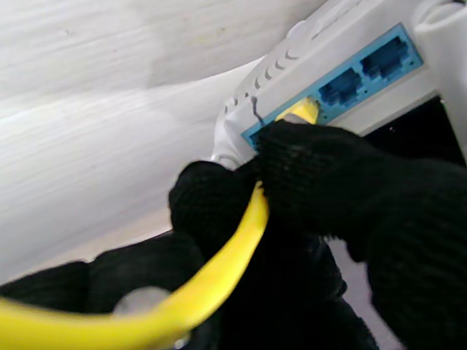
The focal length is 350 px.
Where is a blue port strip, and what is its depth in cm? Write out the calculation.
Pixel: (374, 80)
Edge pixels: (331, 71), (354, 105)
Apparent size = √((354 - 331)² + (105 - 71)²) = 41 px
True size ≈ 1.5 cm
Distance from the camera = focal length · true size / apparent size = 350 · 1.5 / 41 = 12.8 cm
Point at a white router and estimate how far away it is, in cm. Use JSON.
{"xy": [397, 45], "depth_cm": 11.2}
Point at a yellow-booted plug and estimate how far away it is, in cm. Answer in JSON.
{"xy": [302, 113], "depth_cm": 12.9}
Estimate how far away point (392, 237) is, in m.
0.07
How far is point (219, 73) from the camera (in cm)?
20.2
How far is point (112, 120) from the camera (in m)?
0.19
